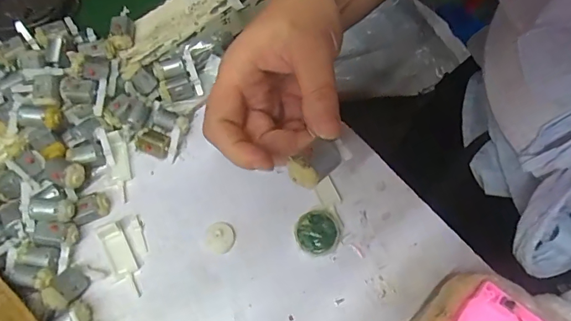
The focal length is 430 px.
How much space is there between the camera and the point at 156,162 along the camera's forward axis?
361mm

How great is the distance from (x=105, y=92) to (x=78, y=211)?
102 mm

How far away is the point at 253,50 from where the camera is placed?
24.9cm

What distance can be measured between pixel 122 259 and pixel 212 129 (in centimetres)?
15.4

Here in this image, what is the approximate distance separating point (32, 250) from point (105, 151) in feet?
0.30

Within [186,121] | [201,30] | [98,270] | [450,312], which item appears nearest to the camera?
[450,312]

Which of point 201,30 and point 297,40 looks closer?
point 297,40

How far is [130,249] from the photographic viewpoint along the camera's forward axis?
0.33m

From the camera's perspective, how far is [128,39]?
37.5 cm

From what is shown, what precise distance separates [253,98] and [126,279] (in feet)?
0.58

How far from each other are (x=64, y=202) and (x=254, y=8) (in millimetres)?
254

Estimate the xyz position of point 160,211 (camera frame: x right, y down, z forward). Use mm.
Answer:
(-100, 41, 346)

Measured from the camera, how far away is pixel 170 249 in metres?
0.34

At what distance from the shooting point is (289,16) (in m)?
0.25

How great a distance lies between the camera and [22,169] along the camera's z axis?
1.117 feet

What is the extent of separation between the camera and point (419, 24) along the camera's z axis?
0.87 m

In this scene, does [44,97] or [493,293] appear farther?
[44,97]

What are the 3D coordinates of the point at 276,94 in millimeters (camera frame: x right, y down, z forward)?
(-5, -42, 274)

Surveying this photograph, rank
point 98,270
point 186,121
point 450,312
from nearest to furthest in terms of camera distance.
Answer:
point 450,312, point 98,270, point 186,121

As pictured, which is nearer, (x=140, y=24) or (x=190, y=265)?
(x=190, y=265)

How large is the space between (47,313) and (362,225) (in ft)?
0.78

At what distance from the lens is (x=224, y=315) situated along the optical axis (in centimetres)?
31.8

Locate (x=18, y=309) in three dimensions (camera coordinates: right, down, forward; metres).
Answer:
(-0.178, 0.099, 0.288)
